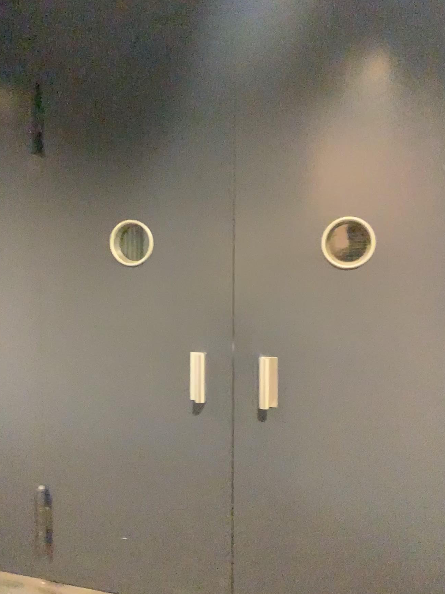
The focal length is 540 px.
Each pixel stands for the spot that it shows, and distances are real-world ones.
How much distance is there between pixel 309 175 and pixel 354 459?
3.60 feet

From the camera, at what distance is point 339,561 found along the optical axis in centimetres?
214

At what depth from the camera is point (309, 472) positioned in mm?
2145

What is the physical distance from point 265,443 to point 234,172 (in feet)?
3.56

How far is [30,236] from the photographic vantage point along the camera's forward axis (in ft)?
7.91

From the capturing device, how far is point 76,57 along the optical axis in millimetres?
2289

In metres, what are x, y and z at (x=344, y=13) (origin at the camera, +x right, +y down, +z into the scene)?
(0.44, -1.03, 1.99)

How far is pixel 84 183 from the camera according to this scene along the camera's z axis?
2316 millimetres

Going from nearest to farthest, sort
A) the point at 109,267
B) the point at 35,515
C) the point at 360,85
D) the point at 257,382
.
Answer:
the point at 360,85 → the point at 257,382 → the point at 109,267 → the point at 35,515

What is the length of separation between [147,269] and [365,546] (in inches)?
54.6

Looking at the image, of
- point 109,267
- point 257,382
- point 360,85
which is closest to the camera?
point 360,85

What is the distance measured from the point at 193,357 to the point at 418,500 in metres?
1.01

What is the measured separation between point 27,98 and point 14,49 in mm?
216

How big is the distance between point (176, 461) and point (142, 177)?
1195 millimetres

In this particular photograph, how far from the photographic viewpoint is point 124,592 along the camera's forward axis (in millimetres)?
2400

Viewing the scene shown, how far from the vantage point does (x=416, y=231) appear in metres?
1.98

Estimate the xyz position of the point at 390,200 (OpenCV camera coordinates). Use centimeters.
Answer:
(61, -35, 200)

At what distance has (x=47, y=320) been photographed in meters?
2.41

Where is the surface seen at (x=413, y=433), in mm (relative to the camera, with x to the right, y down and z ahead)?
(710, 507, 2029)

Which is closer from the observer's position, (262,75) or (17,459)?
(262,75)

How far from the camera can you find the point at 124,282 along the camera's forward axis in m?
2.30

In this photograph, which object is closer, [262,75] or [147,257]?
[262,75]

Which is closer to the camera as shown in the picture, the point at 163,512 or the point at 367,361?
the point at 367,361
